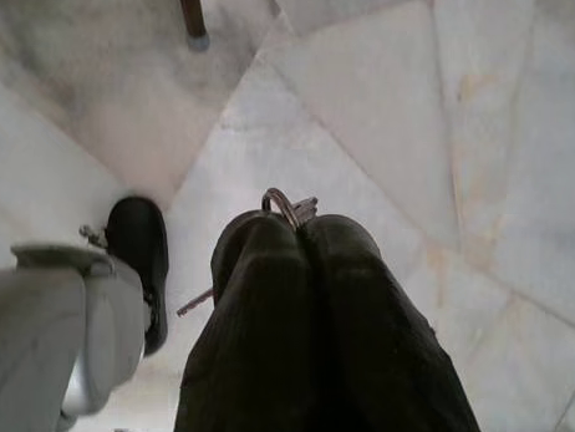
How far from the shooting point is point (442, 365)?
0.065 m

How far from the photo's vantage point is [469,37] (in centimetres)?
67.3

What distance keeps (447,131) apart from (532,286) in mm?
258

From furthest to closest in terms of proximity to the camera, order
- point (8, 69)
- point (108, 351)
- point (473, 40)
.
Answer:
point (473, 40), point (8, 69), point (108, 351)

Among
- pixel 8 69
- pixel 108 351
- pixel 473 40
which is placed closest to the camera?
pixel 108 351

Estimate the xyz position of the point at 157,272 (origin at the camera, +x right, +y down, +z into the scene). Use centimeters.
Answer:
(-15.6, 6.6, 59.0)

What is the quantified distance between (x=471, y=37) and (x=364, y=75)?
0.518ft

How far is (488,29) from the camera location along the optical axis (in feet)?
2.219

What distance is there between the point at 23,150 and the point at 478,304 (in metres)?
0.636

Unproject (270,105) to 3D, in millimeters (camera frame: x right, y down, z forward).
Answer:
(-23, -142, 634)

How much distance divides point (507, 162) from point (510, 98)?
87 millimetres

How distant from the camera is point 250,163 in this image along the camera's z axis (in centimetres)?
63.8

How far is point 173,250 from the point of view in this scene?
2.066ft

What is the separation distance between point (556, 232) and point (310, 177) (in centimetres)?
37.1

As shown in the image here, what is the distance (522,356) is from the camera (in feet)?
2.428

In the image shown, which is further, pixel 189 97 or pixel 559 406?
pixel 559 406

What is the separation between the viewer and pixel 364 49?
0.648 m

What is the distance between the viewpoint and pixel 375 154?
26.29 inches

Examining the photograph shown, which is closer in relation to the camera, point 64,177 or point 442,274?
point 64,177

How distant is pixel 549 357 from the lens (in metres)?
0.748

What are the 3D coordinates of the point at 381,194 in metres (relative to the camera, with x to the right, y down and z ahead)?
(0.124, -0.030, 0.676)

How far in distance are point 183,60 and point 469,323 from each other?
528 mm

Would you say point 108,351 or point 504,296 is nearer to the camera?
point 108,351
